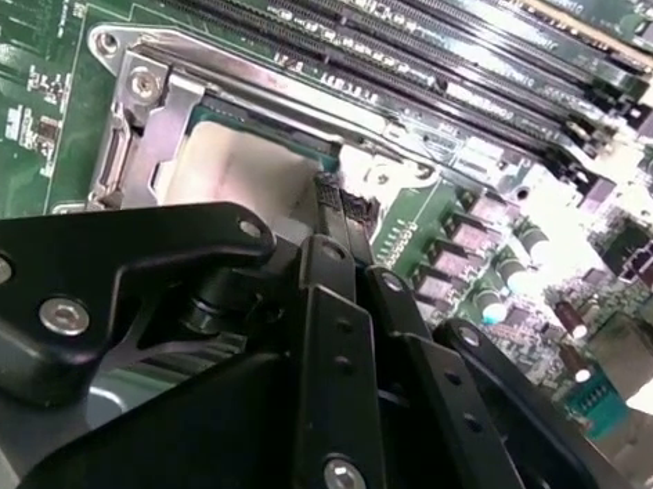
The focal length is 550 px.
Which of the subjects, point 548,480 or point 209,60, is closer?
point 548,480

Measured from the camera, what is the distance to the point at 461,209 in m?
0.172

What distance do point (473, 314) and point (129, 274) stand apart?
13.9 cm

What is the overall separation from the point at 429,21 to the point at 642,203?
9.1cm

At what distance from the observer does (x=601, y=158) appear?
15.0cm

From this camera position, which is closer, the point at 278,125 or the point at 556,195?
the point at 278,125

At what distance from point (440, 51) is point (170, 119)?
0.072 metres

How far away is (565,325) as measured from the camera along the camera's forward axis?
191 millimetres

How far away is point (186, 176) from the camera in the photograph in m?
0.152

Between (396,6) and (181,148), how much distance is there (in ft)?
0.217

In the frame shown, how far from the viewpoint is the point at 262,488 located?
2.55 inches

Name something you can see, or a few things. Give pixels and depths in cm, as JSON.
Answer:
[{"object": "cpu", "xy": [240, 171], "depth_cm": 15.3}]

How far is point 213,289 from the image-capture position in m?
0.105

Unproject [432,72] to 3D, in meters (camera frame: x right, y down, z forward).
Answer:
(0.028, -0.045, 0.147)

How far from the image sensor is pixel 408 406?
9.1 centimetres

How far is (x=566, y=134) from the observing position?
0.509 ft

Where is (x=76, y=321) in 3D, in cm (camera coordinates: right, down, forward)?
(-3.2, 1.0, 6.9)

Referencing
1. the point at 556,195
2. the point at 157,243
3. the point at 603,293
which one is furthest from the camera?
the point at 603,293
